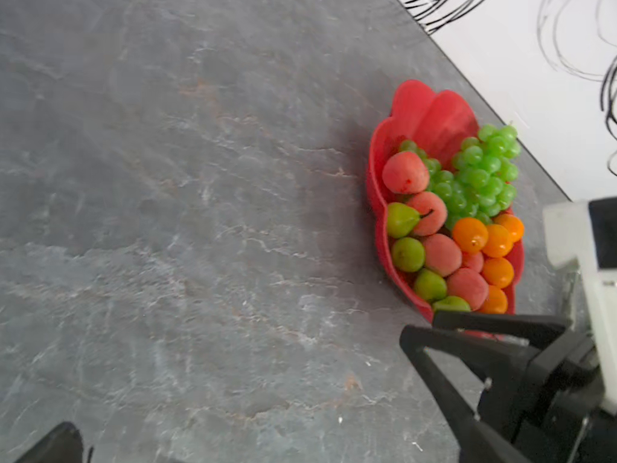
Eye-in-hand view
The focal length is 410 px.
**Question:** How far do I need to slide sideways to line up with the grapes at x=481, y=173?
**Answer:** right by 21.6 centimeters

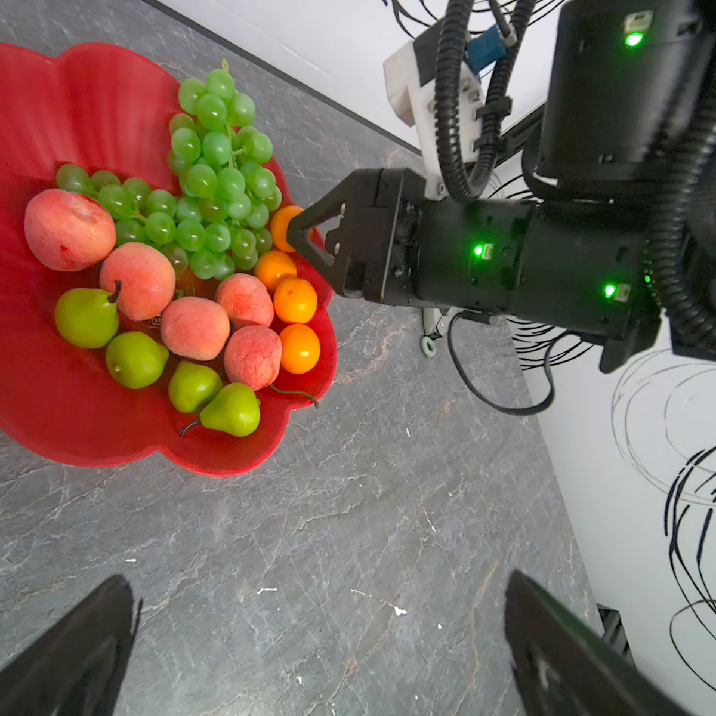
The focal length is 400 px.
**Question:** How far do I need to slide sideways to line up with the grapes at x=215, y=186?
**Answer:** left by 6.6 centimeters

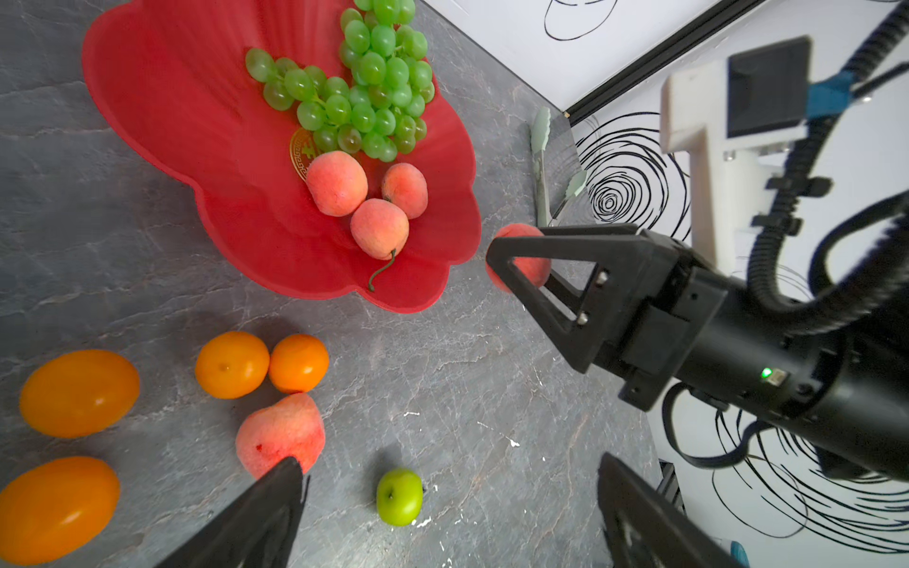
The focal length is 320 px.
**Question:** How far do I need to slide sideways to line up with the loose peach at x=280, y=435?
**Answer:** left by 8.5 centimeters

